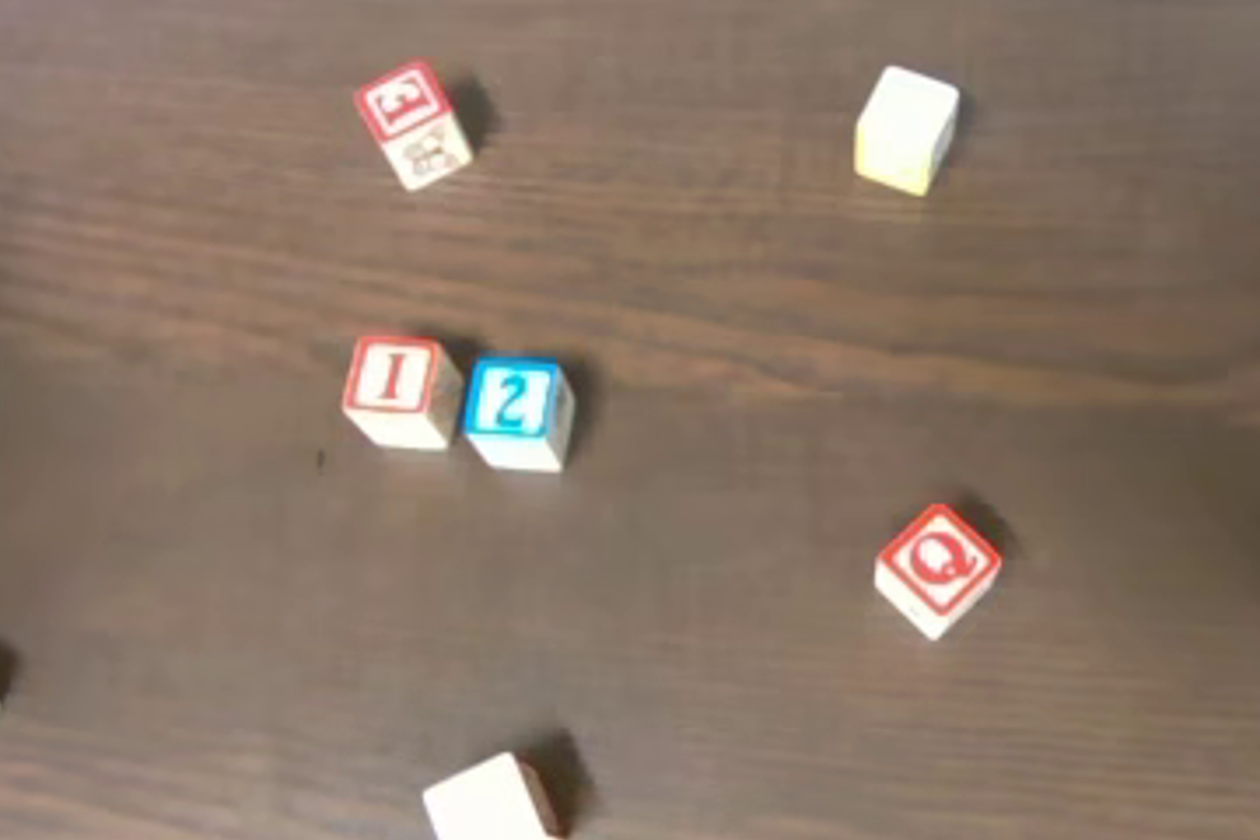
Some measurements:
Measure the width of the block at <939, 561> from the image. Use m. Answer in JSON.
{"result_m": 0.035}
